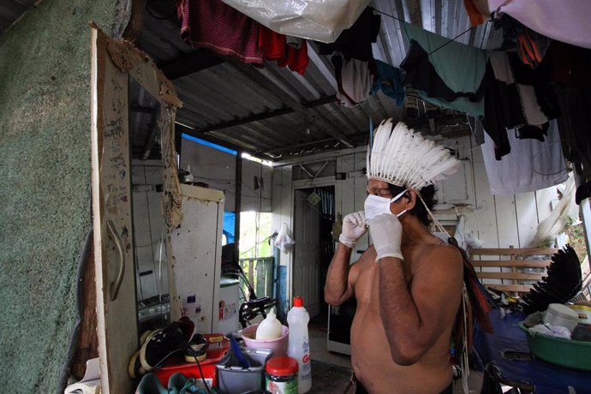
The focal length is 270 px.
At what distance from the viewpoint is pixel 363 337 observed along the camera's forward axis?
130 centimetres

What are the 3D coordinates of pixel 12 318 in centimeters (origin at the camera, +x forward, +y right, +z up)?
(140, -148, -63)

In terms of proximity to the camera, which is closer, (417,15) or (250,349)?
(250,349)

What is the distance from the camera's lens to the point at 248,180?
5688 millimetres

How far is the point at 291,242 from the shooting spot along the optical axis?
5.63 m

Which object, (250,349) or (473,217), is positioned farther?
(473,217)

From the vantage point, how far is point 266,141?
5445 millimetres

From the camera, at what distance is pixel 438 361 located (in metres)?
1.15

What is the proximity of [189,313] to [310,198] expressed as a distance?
4469 millimetres

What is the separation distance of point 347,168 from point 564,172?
3276mm

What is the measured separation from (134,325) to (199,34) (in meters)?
1.50

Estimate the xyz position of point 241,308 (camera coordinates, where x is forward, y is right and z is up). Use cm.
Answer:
(369, -75, -154)

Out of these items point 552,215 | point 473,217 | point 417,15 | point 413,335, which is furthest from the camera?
point 473,217

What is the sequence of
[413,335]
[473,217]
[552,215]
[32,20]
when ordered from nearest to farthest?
[413,335] < [32,20] < [552,215] < [473,217]

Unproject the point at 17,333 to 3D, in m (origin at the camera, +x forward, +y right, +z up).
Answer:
(1.36, -1.41, -0.69)

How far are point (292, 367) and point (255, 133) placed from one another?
177 inches

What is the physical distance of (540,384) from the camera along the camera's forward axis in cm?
139

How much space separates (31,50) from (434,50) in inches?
109

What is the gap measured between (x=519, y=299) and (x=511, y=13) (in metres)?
3.58

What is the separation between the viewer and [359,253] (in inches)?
201

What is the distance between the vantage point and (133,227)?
4.00 feet

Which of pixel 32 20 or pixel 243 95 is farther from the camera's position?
pixel 243 95
